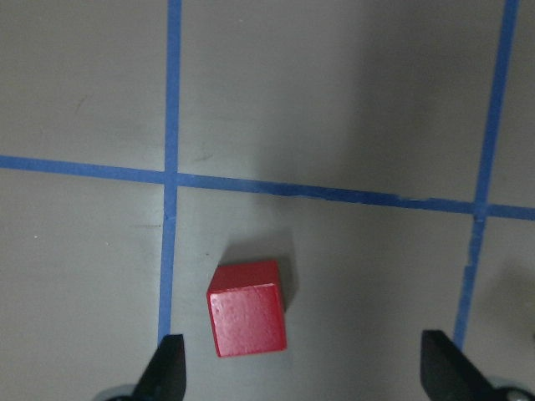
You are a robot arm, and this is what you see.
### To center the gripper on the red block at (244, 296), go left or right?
Left.

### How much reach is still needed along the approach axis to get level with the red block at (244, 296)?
Approx. 97 millimeters.

